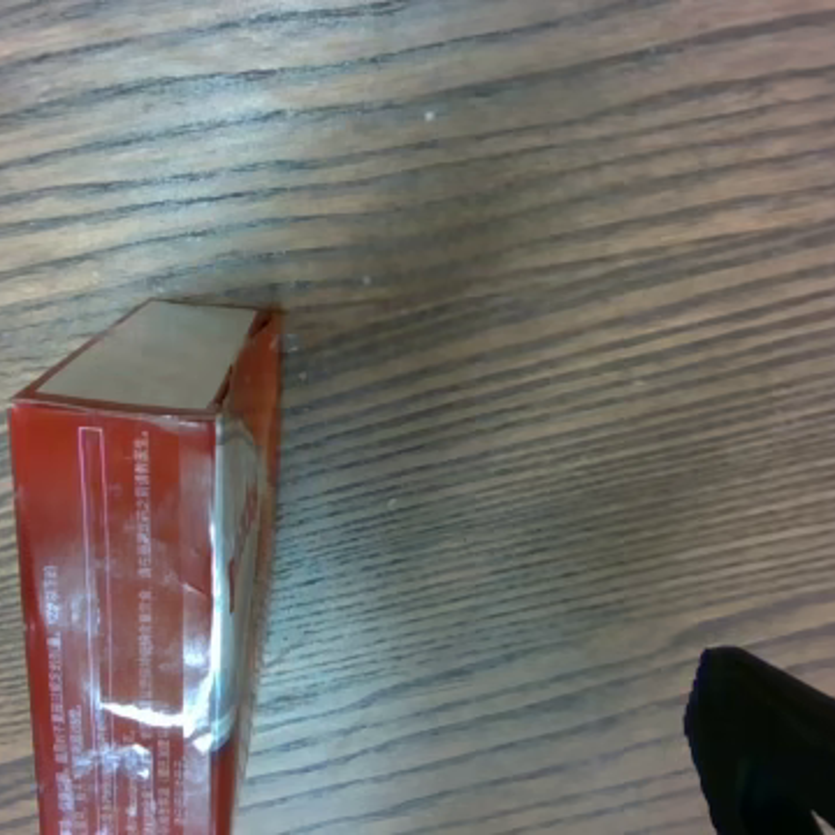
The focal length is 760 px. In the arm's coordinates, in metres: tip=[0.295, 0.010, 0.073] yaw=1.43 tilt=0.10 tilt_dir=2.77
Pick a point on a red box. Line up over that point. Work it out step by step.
Red box: at (144, 427)
Spot straight below the gripper: (313, 448)
Gap right in the image ~ -0.020 m
Gap up in the image ~ 0.035 m
Image right, in the arm's axes = (cos(yaw), sin(yaw)) = (cos(1.43), sin(1.43)) = (0.140, 0.990)
Image up, in the arm's axes = (-sin(yaw), cos(yaw)) = (-0.990, 0.140)
Move = gap right * image right + gap up * image up = -0.020 * (0.140, 0.990) + 0.035 * (-0.990, 0.140) = (-0.037, -0.015) m
New position = tip + move = (0.295, 0.010) + (-0.037, -0.015) = (0.258, -0.005) m
Length of the move = sqrt((-0.037)**2 + (-0.015)**2) = 0.040 m
Lined up already (within 0.02 m)? 0.040 >= 0.02, so no
